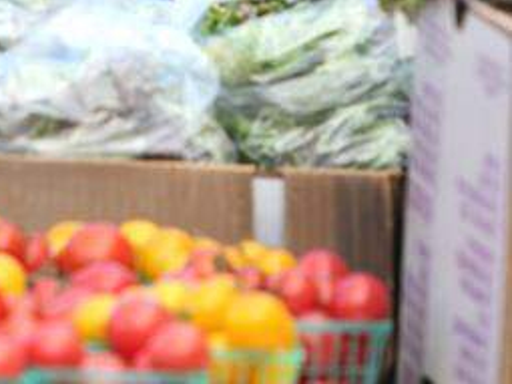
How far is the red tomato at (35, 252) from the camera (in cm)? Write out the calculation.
Opposite edges: (37, 232), (37, 271)
Physical size ≈ 2.1 cm
Size in the image = 271 - 232 = 39 px
Focal length ≈ 6660 px
Depth = focal length × physical size / size in the image = 6660 × 2.1 / 39 = 358.6 cm
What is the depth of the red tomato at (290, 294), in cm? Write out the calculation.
Opposite edges: (278, 274), (313, 311)
Physical size ≈ 2.7 cm
Size in the image = √((313 - 278)² + (311 - 274)²) = 51 px
Depth = focal length × physical size / size in the image = 6660 × 2.7 / 51 = 352.6 cm
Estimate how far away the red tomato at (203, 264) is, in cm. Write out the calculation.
Opposite edges: (184, 265), (219, 265)
Physical size ≈ 1.8 cm
Size in the image = 219 - 184 = 35 px
Depth = focal length × physical size / size in the image = 6660 × 1.8 / 35 = 342.5 cm
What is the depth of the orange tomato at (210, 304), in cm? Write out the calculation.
Opposite edges: (222, 276), (198, 326)
Physical size ≈ 2.9 cm
Size in the image = √((222 - 198)² + (326 - 276)²) = 55 px
Depth = focal length × physical size / size in the image = 6660 × 2.9 / 55 = 351.2 cm
